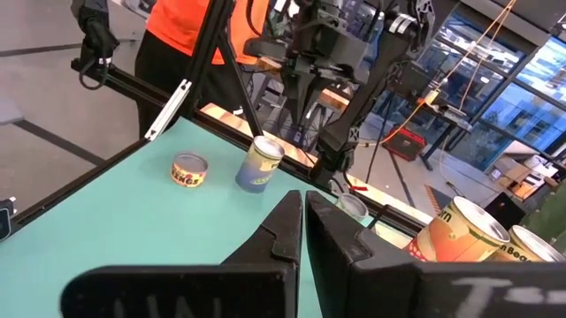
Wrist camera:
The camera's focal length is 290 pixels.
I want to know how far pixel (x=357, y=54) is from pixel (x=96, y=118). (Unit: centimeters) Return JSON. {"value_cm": 204.2}
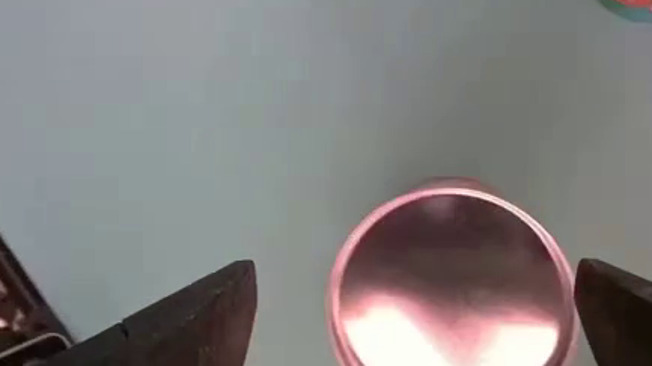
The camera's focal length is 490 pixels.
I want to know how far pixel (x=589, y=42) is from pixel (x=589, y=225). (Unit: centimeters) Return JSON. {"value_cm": 8.1}
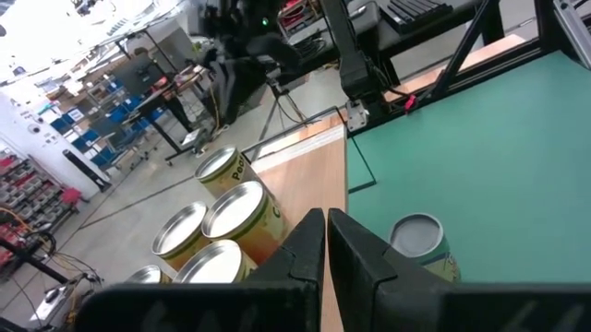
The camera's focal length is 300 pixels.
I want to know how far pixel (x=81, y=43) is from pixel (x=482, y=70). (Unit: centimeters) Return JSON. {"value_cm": 586.1}
